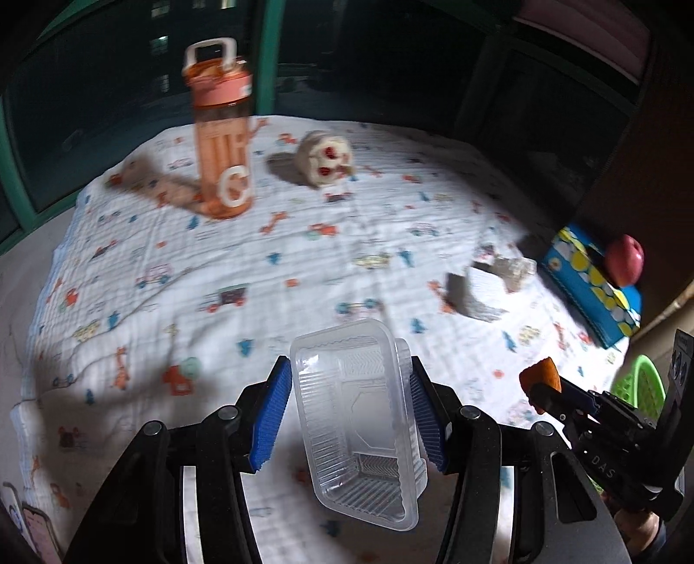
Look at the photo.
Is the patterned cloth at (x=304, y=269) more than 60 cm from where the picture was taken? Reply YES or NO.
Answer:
NO
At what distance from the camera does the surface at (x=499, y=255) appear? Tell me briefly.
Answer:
About 38.2 cm.
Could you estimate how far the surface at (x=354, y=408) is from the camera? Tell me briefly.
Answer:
Roughly 12.1 cm from the viewpoint.
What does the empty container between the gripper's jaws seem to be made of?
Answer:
Thin clear plastic
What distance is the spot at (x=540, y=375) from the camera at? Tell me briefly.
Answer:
Somewhere near 16.4 cm.
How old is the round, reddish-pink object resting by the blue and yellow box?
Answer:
The photo doesn't show how old it is, so I can't tell.
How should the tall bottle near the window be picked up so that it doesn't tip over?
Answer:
Grip it around the middle, keeping it upright
